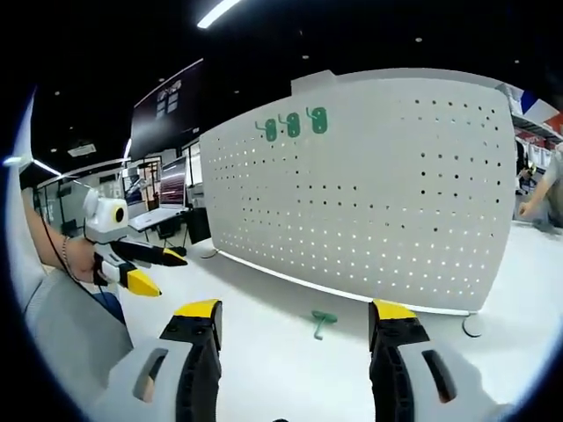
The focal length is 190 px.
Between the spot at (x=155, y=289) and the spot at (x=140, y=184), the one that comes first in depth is the spot at (x=155, y=289).
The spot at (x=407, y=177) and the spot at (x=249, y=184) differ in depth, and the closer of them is the spot at (x=407, y=177).
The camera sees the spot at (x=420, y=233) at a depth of 22 cm.
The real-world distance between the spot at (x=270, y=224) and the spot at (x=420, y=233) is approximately 28 cm.
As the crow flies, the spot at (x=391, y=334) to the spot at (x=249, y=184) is 38 cm.
